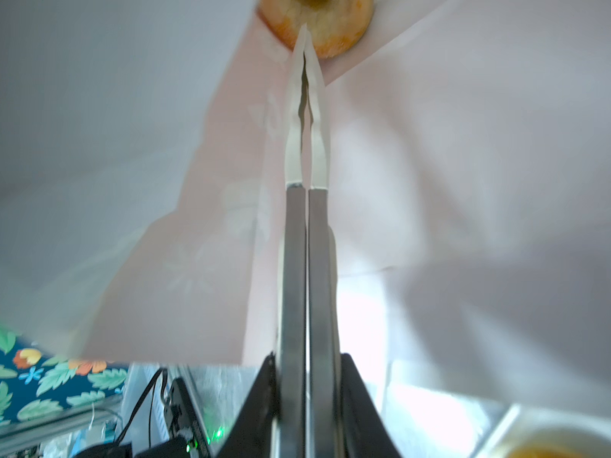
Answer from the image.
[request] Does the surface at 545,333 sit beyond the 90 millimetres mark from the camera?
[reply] Yes.
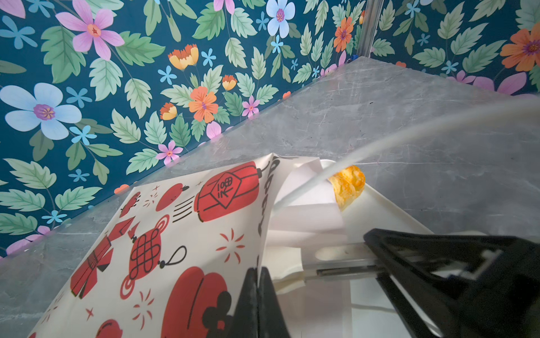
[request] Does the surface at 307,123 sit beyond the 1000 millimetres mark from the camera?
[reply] No.
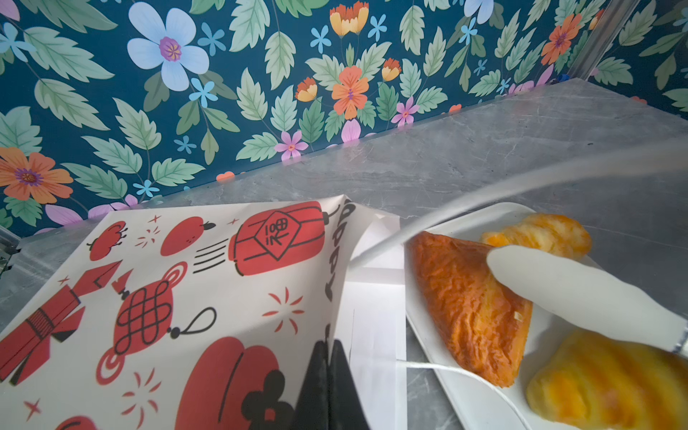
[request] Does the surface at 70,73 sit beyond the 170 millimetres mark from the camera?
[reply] Yes.
